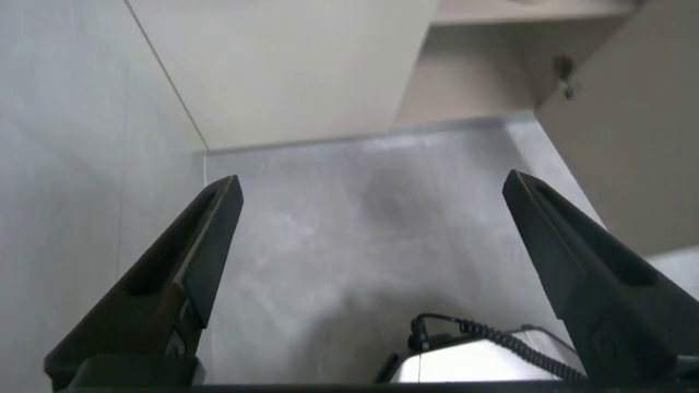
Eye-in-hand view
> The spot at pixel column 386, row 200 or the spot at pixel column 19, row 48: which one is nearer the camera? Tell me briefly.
I'd say the spot at pixel column 19, row 48.
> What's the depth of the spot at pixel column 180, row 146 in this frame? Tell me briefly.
Looks like 24.9 inches.
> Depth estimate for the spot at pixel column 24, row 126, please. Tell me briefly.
About 10.3 inches from the camera.
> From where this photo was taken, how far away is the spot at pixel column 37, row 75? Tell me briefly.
Close to 10.9 inches.
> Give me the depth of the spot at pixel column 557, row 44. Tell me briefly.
Around 30.4 inches.
